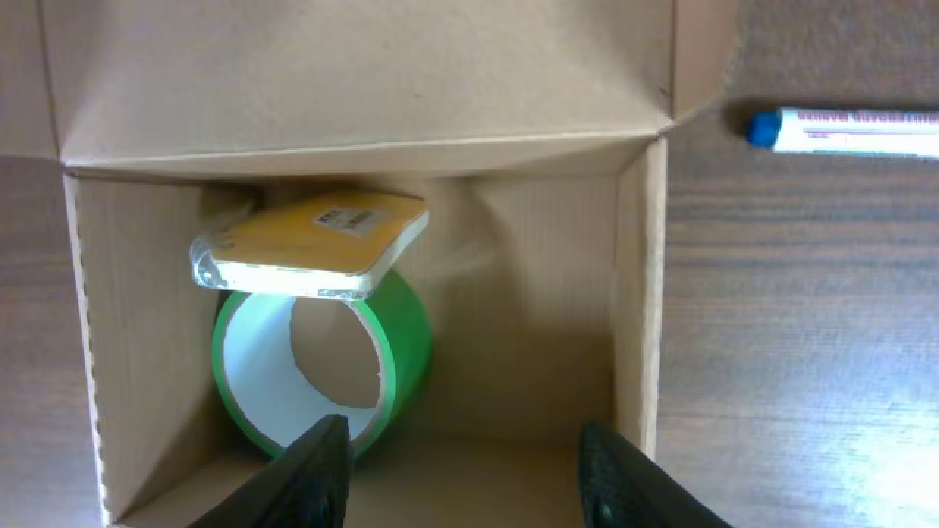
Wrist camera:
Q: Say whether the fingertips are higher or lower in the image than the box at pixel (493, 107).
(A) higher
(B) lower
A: B
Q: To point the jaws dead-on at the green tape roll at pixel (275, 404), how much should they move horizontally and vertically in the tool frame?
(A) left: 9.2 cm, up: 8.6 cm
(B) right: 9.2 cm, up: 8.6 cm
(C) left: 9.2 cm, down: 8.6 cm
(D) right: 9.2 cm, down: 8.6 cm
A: C
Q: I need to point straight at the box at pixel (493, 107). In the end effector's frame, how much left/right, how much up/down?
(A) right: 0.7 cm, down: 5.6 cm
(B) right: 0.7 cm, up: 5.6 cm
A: B
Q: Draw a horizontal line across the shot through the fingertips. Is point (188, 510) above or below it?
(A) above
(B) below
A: B
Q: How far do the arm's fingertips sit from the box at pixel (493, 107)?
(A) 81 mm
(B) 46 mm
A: A
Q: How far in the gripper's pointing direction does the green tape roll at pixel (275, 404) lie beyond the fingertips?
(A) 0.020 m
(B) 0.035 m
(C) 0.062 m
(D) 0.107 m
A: D
